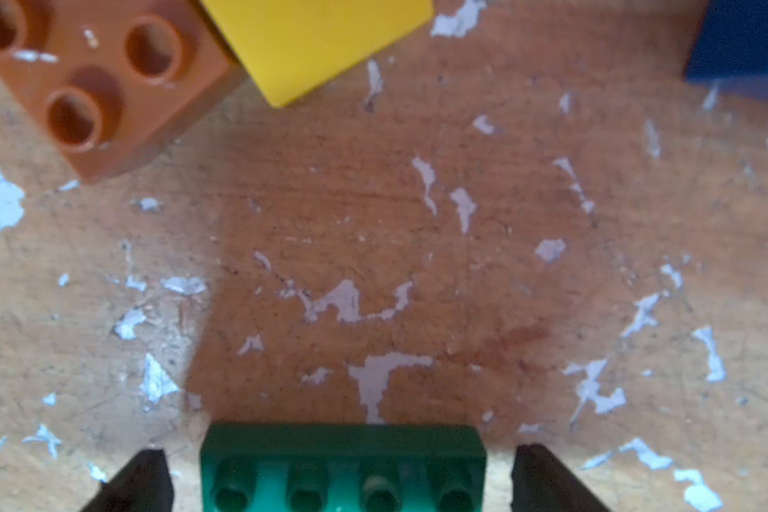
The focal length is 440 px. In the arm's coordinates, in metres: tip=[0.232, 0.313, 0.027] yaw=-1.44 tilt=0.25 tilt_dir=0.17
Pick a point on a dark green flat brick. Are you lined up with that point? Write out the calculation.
Dark green flat brick: pixel (344, 509)
Going straight down, the gripper lands at: (343, 465)
Error right in the picture ≈ 0.000 m
Error up in the picture ≈ -0.009 m
Picture right, in the arm's axes = (cos(yaw), sin(yaw)) = (cos(-1.44), sin(-1.44)) = (0.130, -0.991)
Picture up, in the arm's axes = (-sin(yaw), cos(yaw)) = (0.991, 0.130)
Move = error right · picture right + error up · picture up = 0.000 · (0.130, -0.991) + (-0.009) · (0.991, 0.130) = (-0.009, -0.001) m
New position = tip + move = (0.232, 0.313) + (-0.009, -0.001) = (0.223, 0.312) m
Distance to move = √((-0.009)² + (-0.001)²) = 0.009 m
Lined up (within 0.02 m)? 0.009 < 0.02, so yes
